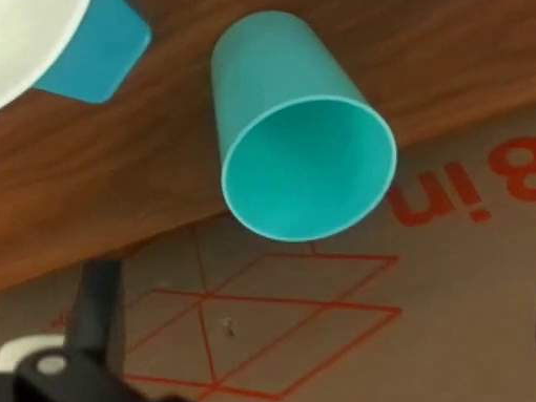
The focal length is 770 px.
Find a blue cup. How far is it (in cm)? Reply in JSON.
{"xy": [299, 133], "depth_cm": 24.0}
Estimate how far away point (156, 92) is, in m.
0.269
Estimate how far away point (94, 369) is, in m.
0.112
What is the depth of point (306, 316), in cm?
28.8
